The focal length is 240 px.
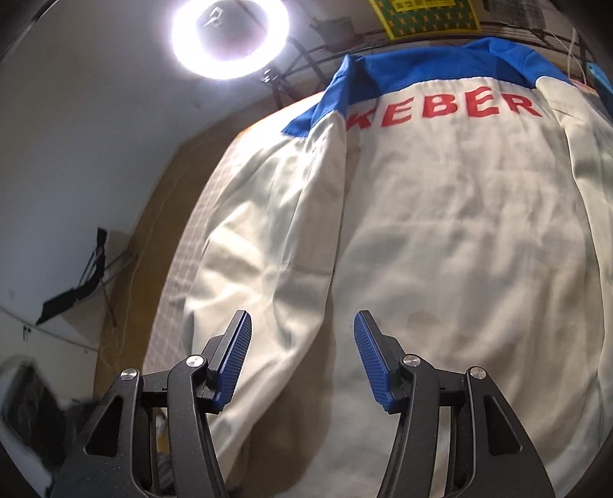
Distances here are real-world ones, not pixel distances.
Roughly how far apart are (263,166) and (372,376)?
315mm

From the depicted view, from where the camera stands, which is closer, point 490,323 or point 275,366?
point 490,323

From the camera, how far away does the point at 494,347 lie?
0.100 m

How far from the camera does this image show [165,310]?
38.0cm

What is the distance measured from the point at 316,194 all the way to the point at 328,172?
30 mm

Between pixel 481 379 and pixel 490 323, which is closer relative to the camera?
pixel 481 379

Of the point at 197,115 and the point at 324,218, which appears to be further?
the point at 197,115

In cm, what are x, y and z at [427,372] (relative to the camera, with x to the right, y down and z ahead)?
(4.7, 4.3, 7.0)

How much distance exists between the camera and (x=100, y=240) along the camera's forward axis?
1.592 metres

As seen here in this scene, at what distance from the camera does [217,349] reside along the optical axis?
88 millimetres

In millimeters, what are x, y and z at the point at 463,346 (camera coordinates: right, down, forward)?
(102, 57, 114)

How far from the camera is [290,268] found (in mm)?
197

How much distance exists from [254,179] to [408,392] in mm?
329

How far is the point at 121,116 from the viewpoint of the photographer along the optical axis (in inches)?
55.23

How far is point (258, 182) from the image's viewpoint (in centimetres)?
32.2

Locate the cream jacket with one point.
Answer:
(440, 237)

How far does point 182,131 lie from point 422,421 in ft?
8.497

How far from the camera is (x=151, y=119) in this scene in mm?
1655
